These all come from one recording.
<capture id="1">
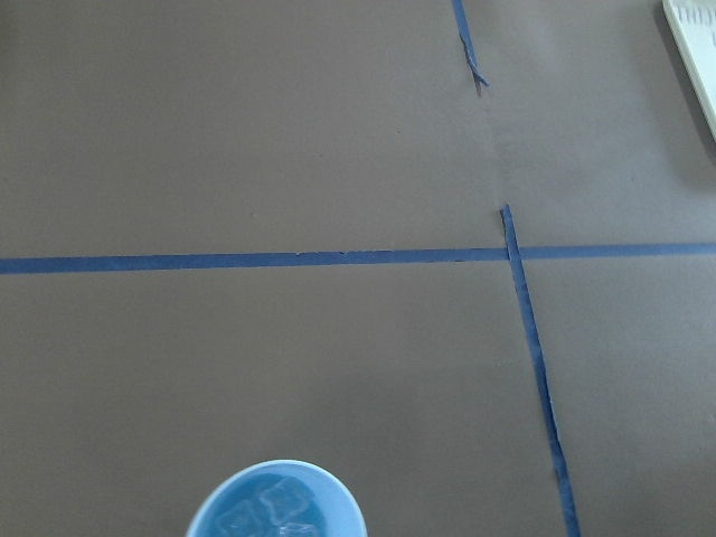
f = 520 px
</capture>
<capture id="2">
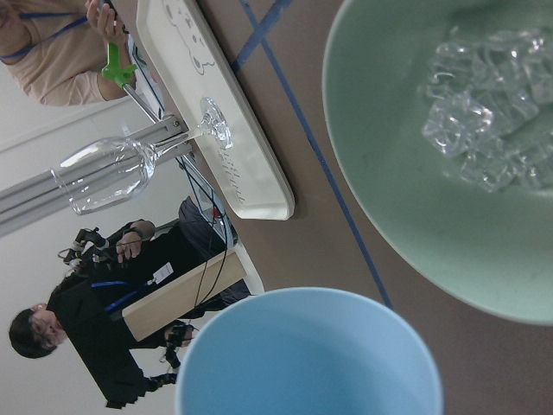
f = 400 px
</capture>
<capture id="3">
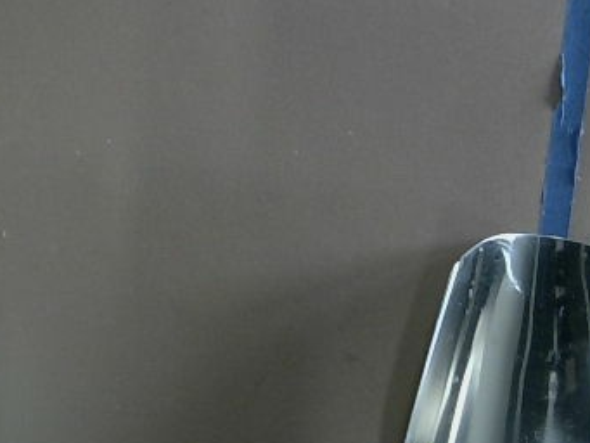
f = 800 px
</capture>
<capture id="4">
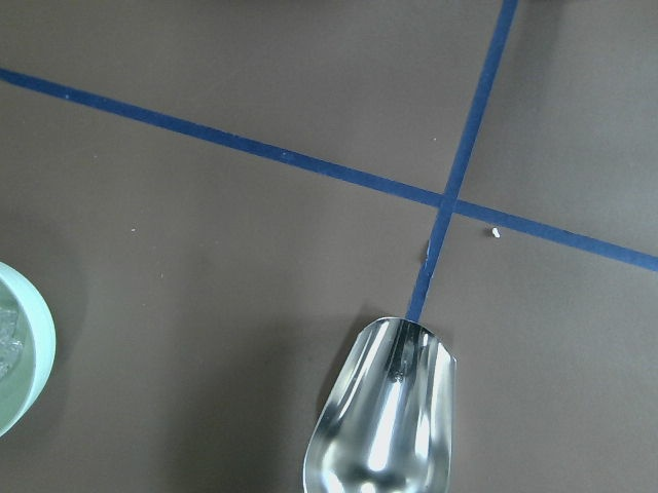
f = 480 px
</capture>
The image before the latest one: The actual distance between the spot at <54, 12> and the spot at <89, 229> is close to 7.5 centimetres.
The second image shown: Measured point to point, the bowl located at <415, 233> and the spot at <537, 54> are 9.1 centimetres apart.
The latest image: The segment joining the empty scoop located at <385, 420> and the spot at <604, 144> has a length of 24.6 centimetres.
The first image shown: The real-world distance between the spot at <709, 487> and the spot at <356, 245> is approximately 30.8 centimetres.
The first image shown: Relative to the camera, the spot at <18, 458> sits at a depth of 27.6 centimetres.
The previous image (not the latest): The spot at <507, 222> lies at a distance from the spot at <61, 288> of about 15.3 centimetres.
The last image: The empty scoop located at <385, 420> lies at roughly 32.7 centimetres from the camera.
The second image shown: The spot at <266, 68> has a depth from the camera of 34.3 centimetres.
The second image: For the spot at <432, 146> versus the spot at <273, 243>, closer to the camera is the spot at <432, 146>.
